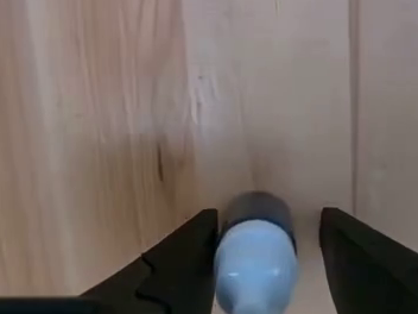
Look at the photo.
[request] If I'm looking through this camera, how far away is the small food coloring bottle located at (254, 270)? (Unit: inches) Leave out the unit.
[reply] 3.2
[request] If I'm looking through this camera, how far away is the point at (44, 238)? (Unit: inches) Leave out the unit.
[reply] 4.7
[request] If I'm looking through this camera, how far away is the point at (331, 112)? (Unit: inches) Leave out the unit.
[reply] 4.0
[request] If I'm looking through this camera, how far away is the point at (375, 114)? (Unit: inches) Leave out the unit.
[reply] 3.9
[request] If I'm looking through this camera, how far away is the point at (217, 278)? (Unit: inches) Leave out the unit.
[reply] 3.4
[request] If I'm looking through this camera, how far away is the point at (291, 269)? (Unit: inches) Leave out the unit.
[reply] 3.4
